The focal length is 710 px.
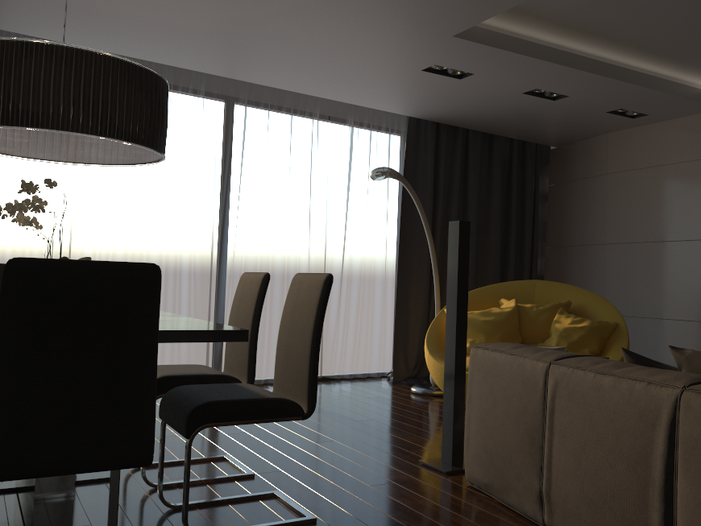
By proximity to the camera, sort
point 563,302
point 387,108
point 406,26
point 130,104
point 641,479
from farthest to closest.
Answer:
1. point 387,108
2. point 563,302
3. point 406,26
4. point 130,104
5. point 641,479

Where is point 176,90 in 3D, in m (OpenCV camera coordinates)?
(-1.42, -1.42, 5.95)

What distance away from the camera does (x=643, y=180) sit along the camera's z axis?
6394mm

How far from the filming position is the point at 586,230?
7070 mm

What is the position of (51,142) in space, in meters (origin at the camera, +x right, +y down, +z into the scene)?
(-1.12, -0.46, 2.78)

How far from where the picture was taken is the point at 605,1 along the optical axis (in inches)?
163

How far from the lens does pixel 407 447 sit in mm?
4056

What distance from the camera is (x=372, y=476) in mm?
3442

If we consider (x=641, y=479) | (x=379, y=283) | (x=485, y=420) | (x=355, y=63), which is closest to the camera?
(x=641, y=479)

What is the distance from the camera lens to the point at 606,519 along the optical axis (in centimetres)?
226

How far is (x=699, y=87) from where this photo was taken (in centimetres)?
571

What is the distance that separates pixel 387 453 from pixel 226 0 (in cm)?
269

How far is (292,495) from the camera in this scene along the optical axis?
10.2 ft

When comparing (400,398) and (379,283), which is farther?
(379,283)

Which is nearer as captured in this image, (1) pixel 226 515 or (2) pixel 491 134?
(1) pixel 226 515

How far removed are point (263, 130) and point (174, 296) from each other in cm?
163

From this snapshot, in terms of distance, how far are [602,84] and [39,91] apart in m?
4.10

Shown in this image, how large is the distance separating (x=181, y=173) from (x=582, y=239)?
157 inches

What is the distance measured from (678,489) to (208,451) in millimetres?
2586

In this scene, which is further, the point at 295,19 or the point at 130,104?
the point at 295,19

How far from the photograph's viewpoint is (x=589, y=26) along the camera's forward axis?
4.56m

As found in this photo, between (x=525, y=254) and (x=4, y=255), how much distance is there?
4919 mm

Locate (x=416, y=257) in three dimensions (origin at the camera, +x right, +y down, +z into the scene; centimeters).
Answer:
(64, -5, 681)
